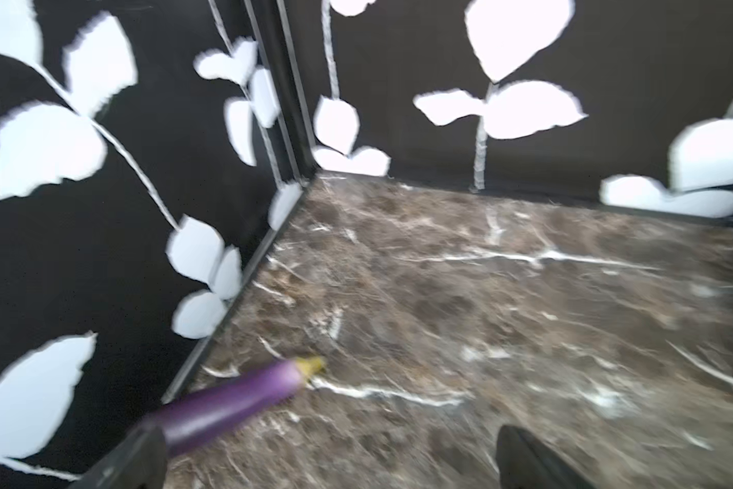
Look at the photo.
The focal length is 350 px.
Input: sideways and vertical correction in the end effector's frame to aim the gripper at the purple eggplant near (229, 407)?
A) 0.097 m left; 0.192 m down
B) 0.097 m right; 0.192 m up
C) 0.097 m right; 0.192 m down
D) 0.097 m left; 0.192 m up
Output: A
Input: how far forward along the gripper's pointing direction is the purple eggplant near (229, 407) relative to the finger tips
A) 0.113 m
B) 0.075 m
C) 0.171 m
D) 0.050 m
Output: C
